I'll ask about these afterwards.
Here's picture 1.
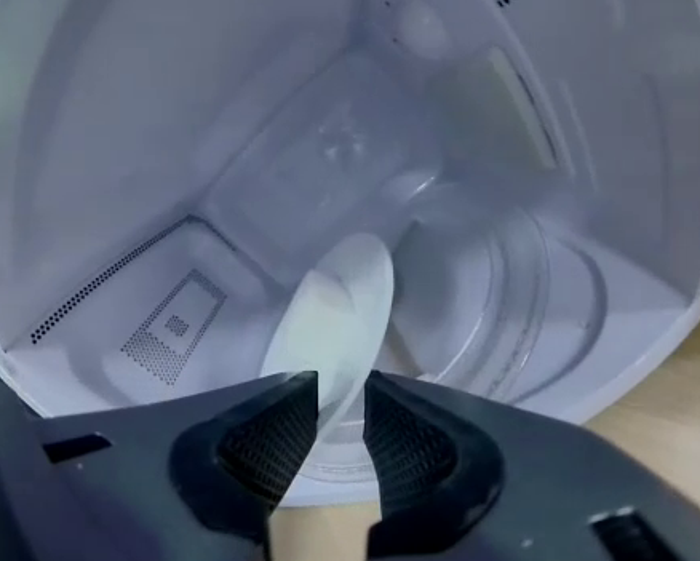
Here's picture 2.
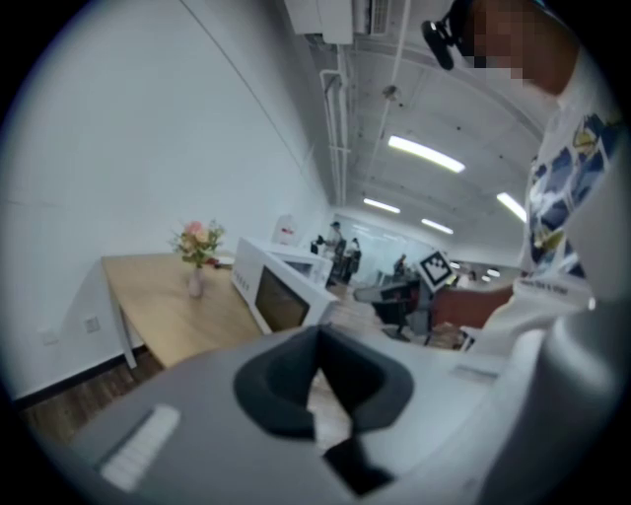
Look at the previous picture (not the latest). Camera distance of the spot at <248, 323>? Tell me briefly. Looks like 11.1 in.
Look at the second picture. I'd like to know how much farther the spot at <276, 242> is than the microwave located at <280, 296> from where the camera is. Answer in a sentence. That's about 68.1 in.
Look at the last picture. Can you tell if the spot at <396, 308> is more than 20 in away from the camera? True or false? false
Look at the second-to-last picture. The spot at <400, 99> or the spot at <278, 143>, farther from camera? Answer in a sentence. The spot at <278, 143> is the farther one.
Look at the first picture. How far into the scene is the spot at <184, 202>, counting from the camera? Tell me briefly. Maybe 9.2 in.
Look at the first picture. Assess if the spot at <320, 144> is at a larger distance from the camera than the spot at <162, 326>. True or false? true
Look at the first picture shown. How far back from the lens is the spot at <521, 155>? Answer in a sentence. That's 4.2 in.
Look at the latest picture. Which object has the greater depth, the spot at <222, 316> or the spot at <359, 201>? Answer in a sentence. The spot at <359, 201> is further.
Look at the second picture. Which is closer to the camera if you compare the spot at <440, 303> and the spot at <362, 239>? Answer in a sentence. Pretty sure it's the spot at <440, 303>.
